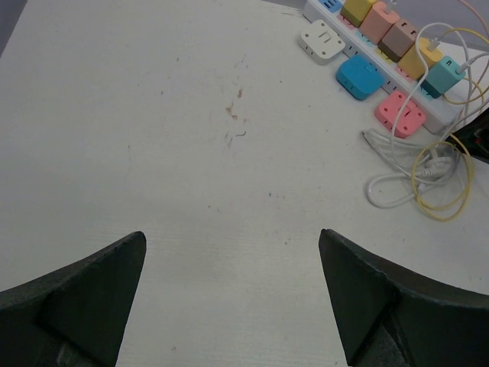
As the crow flies, the yellow plug at x=411, y=65 to the white plug at x=319, y=41 is 14.4 centimeters.
To fit around the blue plug at x=357, y=74, the fingers should spread 6.4 centimeters.
The white plug at x=319, y=41 is roughly 6.2 centimeters across.
